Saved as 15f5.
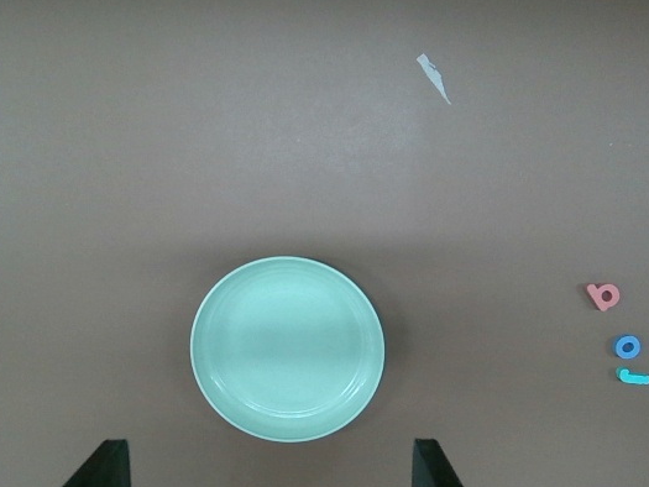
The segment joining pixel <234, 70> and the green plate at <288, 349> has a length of 11.4 inches.
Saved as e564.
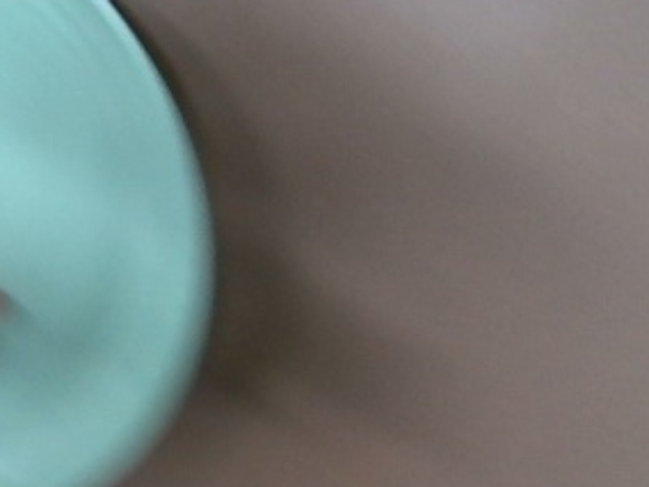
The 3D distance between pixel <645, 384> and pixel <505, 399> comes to 1.6 inches.
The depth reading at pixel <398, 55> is 9.9 inches.
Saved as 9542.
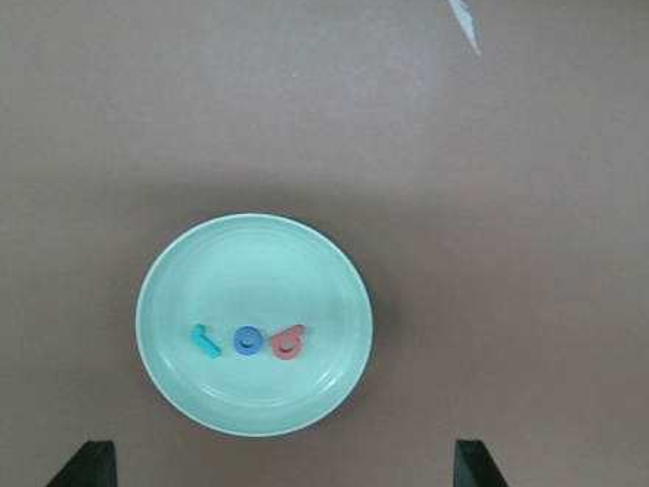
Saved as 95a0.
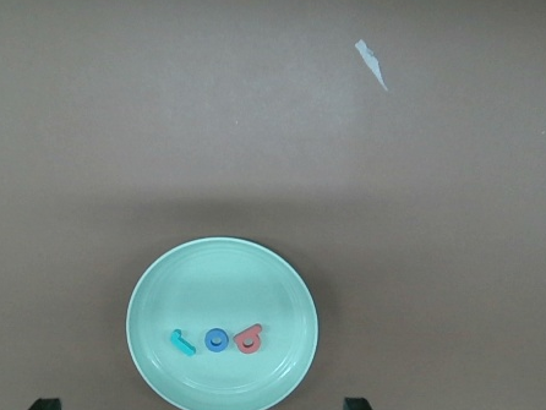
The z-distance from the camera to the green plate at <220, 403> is 20.0 inches.
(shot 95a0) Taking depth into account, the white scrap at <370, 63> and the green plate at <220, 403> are 15.3 inches apart.
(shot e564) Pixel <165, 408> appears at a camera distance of 11.1 inches.
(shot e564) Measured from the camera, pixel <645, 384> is 11.2 inches away.
